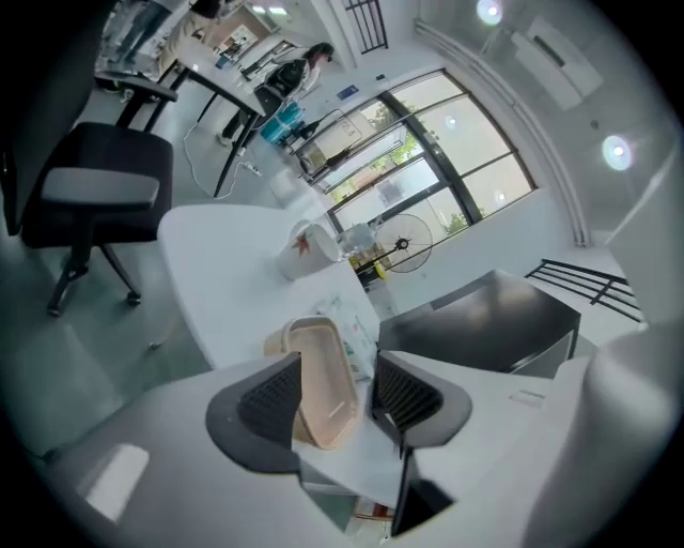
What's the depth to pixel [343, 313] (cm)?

31.9 centimeters

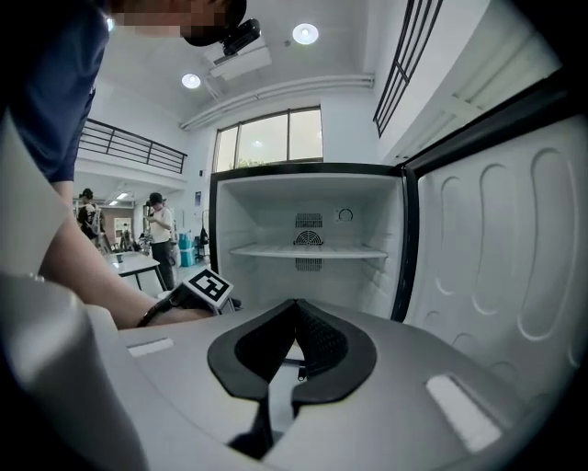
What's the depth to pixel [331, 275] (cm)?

44.7 centimeters

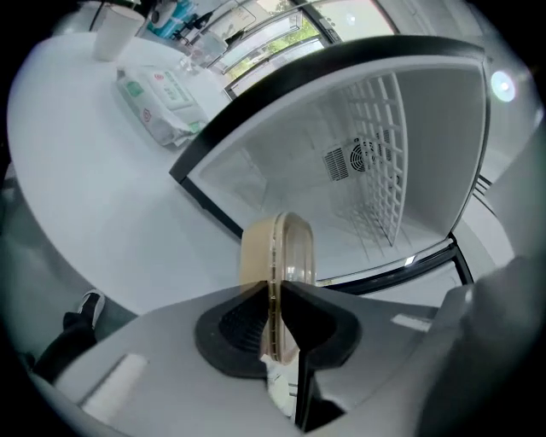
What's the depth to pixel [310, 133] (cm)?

25.4 centimeters

